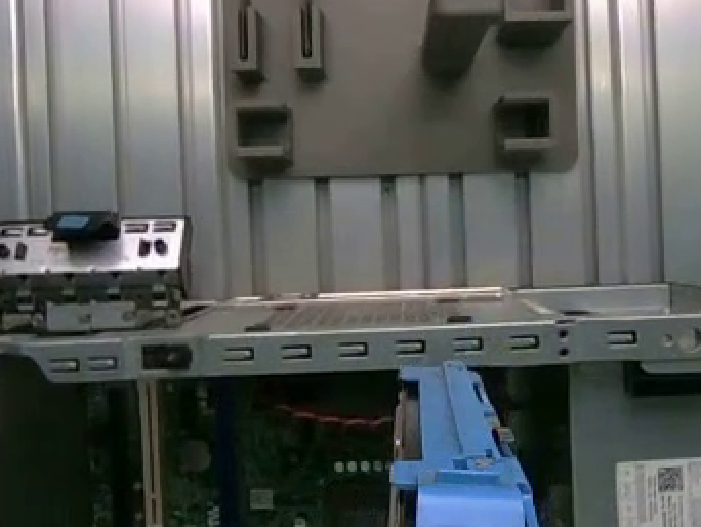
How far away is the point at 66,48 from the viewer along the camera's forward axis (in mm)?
495

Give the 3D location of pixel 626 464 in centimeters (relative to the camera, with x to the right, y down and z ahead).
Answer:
(11.2, 8.1, 32.4)

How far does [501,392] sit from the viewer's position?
1.528ft

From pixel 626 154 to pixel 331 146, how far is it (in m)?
0.177

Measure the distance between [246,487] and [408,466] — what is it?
0.337m

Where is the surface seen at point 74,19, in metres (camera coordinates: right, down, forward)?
(-0.166, -0.147, 0.494)

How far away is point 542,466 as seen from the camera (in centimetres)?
43.6

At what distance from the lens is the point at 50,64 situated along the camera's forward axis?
0.496 meters

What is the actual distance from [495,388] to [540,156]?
0.138 m

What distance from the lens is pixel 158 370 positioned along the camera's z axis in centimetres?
32.1

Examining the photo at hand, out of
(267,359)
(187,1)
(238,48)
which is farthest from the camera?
(187,1)

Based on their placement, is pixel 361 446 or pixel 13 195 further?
pixel 13 195

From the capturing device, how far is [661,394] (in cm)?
32.1

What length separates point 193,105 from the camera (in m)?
0.492

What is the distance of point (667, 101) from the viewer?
1.550 feet

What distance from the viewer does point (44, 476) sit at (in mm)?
402

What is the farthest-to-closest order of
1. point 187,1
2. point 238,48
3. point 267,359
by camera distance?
point 187,1 → point 238,48 → point 267,359

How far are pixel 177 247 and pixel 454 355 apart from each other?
133mm

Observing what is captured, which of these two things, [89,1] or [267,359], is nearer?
[267,359]

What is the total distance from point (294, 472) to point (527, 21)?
0.938ft

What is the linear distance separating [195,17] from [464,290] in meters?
0.229

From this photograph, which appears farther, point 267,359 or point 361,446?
point 361,446

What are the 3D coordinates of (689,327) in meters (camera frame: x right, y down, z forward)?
(0.131, 0.025, 0.306)
